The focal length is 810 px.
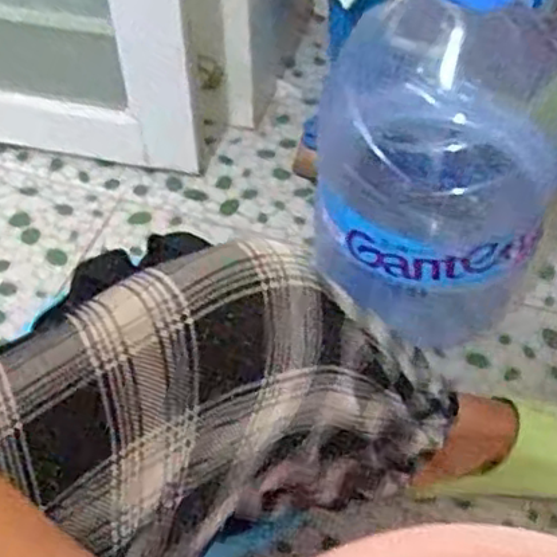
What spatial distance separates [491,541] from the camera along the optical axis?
48.0 cm

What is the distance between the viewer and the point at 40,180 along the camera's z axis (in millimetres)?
1129

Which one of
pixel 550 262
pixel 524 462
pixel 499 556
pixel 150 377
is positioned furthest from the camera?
pixel 550 262

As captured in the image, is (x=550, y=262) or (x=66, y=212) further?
(x=66, y=212)

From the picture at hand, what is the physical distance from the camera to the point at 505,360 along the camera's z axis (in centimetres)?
93.8

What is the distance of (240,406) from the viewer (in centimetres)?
42.0

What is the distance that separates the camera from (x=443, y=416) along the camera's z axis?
70.4cm

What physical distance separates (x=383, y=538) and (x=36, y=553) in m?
0.22

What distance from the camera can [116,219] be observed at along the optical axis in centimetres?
109.3

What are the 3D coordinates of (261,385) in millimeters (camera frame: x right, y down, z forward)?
(-9, 56, 423)

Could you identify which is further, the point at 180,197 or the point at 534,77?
the point at 180,197

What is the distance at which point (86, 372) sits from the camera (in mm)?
407

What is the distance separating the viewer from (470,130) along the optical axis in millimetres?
922

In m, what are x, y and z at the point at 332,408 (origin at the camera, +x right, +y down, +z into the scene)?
(0.033, 0.081, 0.498)

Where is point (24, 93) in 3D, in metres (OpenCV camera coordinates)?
(-0.334, -0.244, 1.089)

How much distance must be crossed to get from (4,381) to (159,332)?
0.08 meters

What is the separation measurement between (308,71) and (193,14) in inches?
9.79

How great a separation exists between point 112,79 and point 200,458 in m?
0.73

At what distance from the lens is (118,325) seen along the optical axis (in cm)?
41.4

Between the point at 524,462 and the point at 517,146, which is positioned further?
the point at 517,146

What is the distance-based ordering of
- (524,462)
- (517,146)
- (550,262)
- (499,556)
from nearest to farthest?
(499,556) → (524,462) → (517,146) → (550,262)

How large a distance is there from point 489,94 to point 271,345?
1.840 ft

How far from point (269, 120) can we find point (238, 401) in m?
0.82
